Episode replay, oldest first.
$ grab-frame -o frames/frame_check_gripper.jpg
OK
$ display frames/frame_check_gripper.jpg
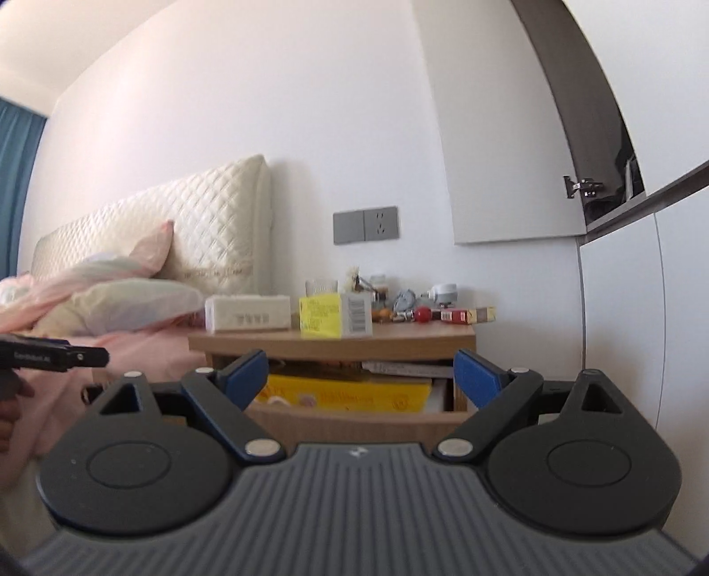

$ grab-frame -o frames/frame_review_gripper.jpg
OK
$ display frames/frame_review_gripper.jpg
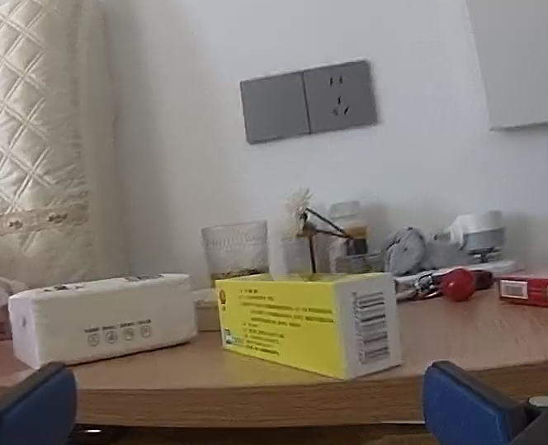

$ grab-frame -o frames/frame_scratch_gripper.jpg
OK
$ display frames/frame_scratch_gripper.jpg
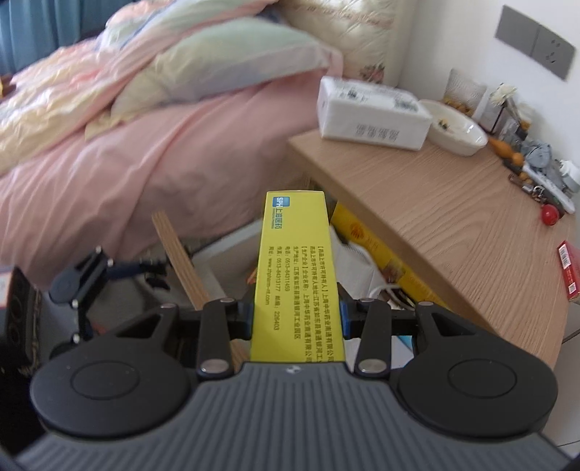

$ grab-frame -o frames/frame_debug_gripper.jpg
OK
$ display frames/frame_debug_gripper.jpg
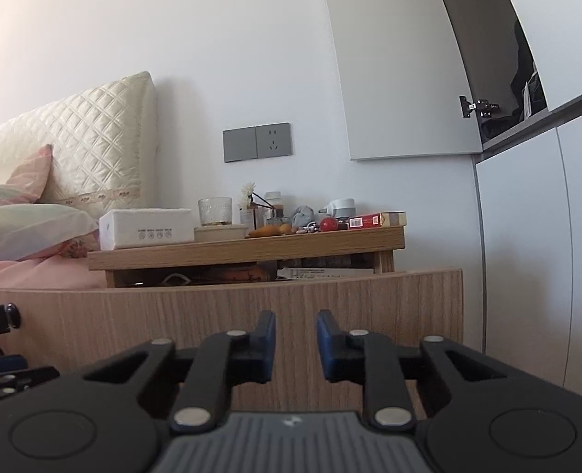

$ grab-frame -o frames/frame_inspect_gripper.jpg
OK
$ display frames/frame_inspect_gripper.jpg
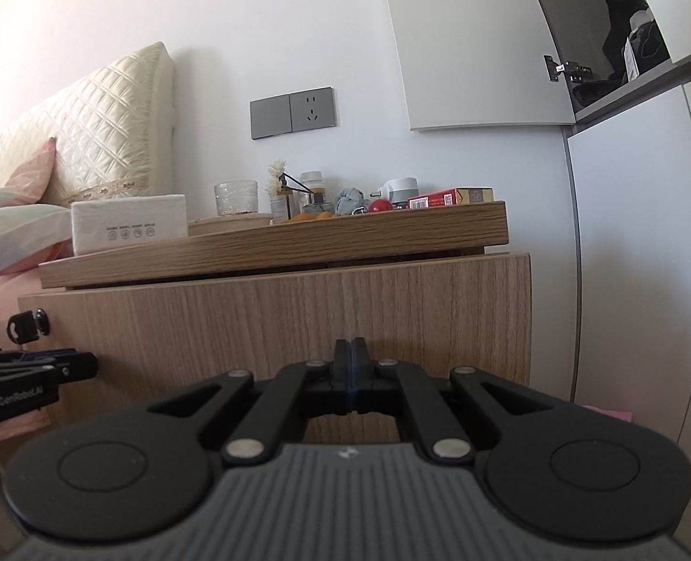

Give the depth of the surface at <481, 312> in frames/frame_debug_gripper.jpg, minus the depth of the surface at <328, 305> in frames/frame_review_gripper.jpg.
47.1 cm.
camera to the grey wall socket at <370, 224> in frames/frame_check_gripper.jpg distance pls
85.6 cm.
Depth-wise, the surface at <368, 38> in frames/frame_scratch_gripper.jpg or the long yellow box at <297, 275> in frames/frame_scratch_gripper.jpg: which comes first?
The long yellow box at <297, 275> in frames/frame_scratch_gripper.jpg.
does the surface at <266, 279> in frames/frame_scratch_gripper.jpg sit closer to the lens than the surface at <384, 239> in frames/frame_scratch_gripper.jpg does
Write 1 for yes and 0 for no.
1
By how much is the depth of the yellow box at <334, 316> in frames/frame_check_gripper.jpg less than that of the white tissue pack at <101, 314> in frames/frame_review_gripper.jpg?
6.5 cm.
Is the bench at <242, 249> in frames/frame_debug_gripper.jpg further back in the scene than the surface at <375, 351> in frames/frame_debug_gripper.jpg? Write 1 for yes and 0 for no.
1
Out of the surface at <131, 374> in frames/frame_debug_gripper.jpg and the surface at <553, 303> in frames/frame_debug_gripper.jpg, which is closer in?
The surface at <131, 374> in frames/frame_debug_gripper.jpg.
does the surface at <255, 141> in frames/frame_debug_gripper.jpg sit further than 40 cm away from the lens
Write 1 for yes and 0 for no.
1
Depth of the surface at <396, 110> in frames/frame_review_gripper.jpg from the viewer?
76.3 cm.
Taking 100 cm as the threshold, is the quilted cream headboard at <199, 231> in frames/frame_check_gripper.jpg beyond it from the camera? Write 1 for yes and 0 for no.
0
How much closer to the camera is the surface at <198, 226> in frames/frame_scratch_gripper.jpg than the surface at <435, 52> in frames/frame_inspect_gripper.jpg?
18.0 cm.
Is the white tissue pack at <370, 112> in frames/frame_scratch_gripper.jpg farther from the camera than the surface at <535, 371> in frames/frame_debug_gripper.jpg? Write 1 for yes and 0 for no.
0
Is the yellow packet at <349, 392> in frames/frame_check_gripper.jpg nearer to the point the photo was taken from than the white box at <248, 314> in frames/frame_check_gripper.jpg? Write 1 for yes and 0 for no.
1
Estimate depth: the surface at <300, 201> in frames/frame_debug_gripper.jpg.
83.7 cm.
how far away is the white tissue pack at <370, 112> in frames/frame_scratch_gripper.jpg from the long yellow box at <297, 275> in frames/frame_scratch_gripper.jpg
23.8 cm.
